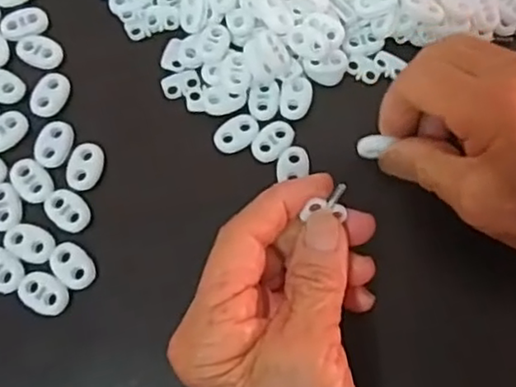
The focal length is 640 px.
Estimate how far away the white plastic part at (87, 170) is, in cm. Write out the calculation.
Endpoints: (84, 143), (84, 192)
Physical span ≈ 2.3 cm
Span in the image = 192 - 143 = 49 px
Distance = focal length × physical span / span in the image = 640 × 2.3 / 49 = 30.0 cm
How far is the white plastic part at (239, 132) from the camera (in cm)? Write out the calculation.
Endpoints: (214, 144), (258, 123)
Physical span ≈ 2.4 cm
Span in the image = √((258 - 214)² + (144 - 123)²) = 49 px
Distance = focal length × physical span / span in the image = 640 × 2.4 / 49 = 31.3 cm
